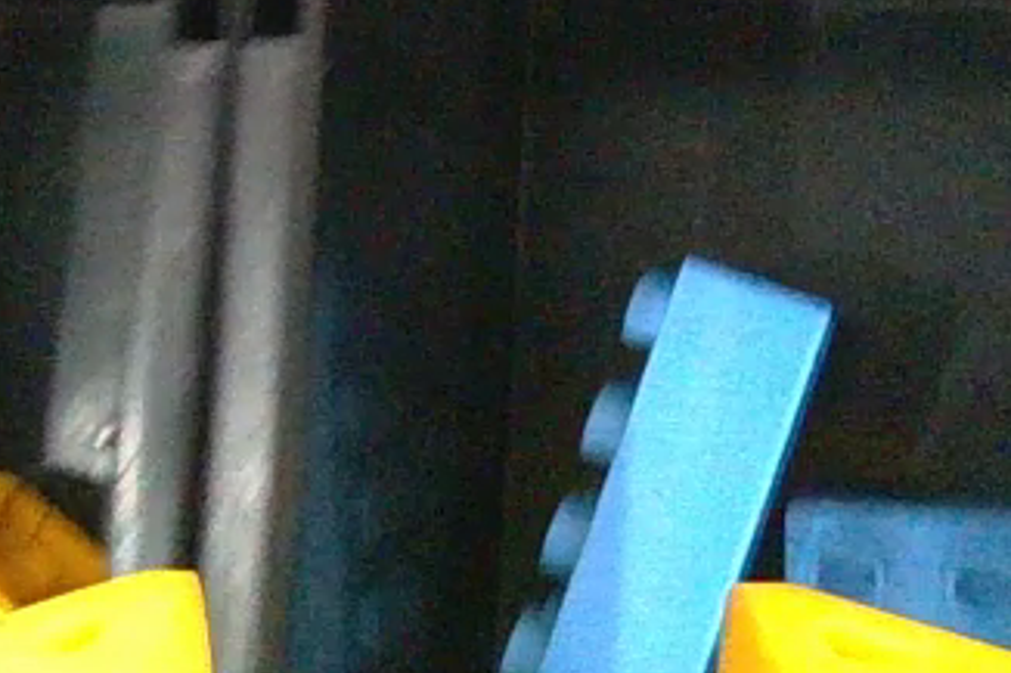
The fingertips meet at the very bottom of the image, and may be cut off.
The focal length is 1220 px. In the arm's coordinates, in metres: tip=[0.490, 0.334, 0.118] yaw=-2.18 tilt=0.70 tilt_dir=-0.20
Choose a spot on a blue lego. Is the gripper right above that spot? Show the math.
Blue lego: at (615, 655)
Spot straight below the gripper: (631, 559)
Offset right in the image ≈ -0.003 m
Offset up in the image ≈ -0.012 m
Image right, in the arm's axes = (cos(yaw), sin(yaw)) = (cos(-2.18), sin(-2.18)) = (-0.572, -0.820)
Image up, in the arm's axes = (-sin(yaw), cos(yaw)) = (0.820, -0.572)
Move = offset right · image right + offset up · image up = -0.003 · (-0.572, -0.820) + (-0.012) · (0.820, -0.572) = (-0.008, 0.009) m
Target = tip + move = (0.490, 0.334) + (-0.008, 0.009) = (0.482, 0.343) m
Length of the move = √((-0.008)² + 0.009²) = 0.012 m
Lined up (within 0.02 m)? 0.012 < 0.02, so yes
